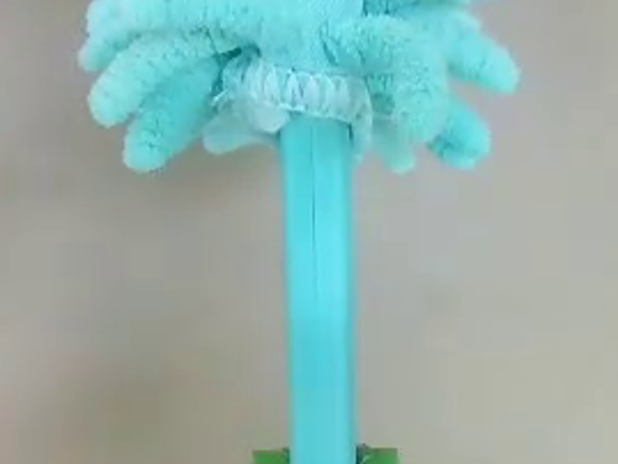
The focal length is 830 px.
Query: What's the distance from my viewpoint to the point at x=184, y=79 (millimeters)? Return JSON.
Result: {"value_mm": 117}
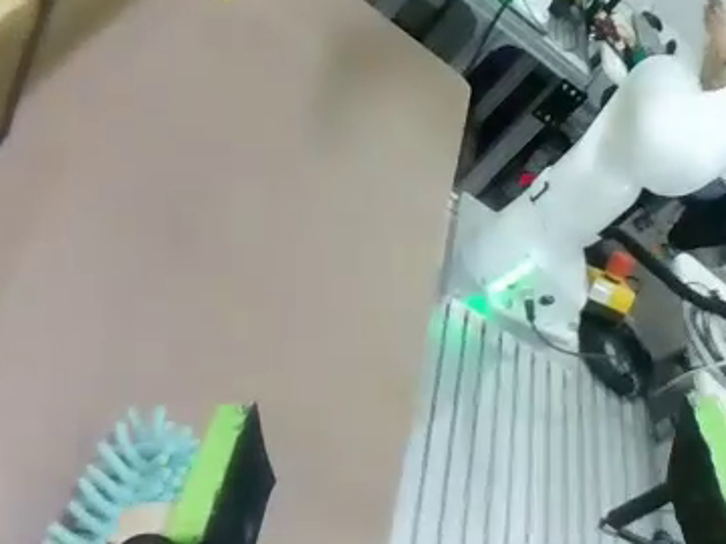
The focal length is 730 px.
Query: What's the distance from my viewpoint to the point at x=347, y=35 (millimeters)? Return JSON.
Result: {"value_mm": 937}
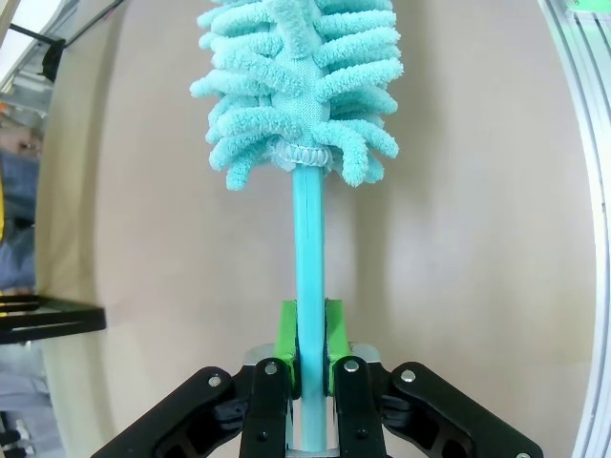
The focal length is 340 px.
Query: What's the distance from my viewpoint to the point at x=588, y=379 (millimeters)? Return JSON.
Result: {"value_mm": 143}
